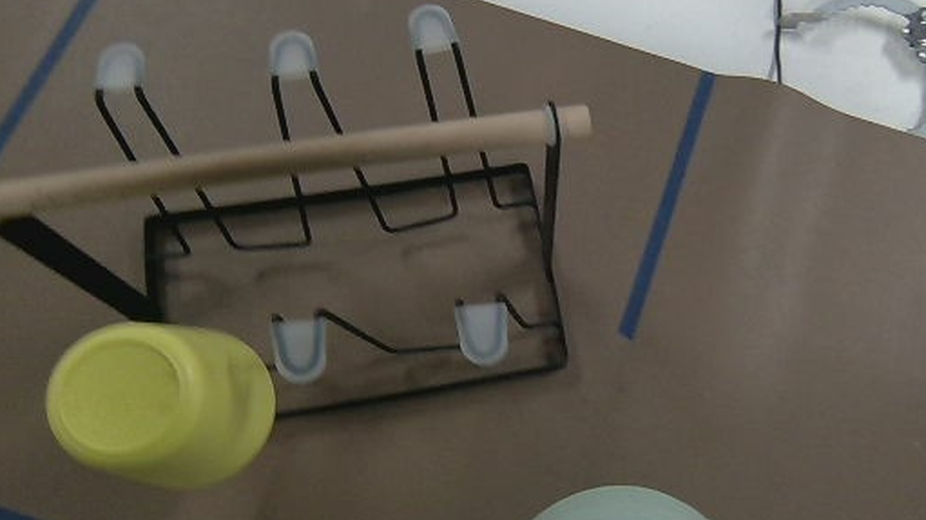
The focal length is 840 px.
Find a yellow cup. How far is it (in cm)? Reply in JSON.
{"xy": [154, 404], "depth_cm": 31.5}
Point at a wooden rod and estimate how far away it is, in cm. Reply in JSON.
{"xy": [24, 196], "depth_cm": 36.0}
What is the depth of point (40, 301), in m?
0.481
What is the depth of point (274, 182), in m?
0.517
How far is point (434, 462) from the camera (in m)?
0.484
